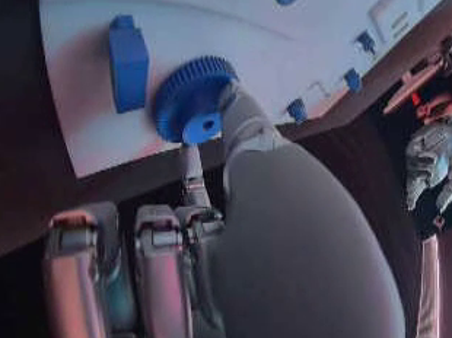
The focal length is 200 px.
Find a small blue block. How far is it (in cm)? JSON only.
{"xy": [126, 61], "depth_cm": 5.1}
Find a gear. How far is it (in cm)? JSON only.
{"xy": [197, 99], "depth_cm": 10.9}
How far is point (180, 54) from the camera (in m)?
0.089
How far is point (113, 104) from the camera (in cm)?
8.9
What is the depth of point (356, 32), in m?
0.156
